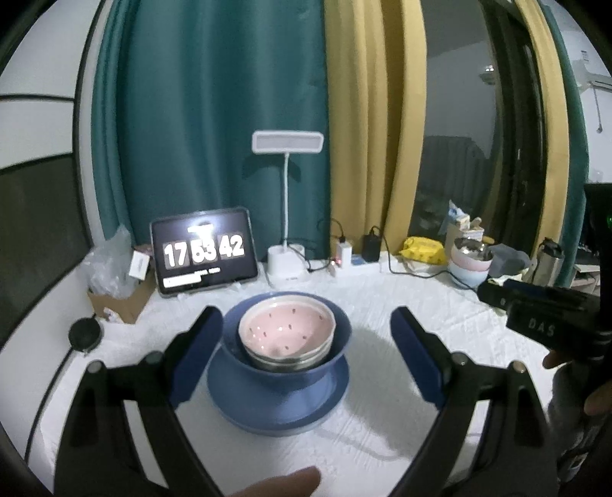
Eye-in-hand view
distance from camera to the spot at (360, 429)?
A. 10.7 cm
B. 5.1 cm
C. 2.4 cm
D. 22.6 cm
D
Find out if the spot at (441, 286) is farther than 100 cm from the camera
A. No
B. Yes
A
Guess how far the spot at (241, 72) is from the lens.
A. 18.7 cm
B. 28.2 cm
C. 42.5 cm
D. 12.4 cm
C
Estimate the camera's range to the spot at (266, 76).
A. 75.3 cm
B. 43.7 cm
B
